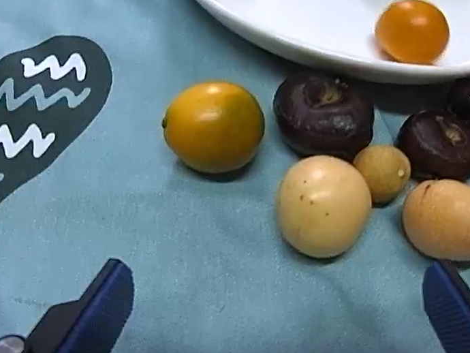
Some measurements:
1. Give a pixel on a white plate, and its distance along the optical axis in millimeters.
[291, 17], 245mm
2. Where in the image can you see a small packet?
I don't see a small packet.
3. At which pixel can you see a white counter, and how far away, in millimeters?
The camera can't see the white counter from here.
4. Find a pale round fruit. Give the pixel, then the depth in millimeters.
[323, 215], 143mm
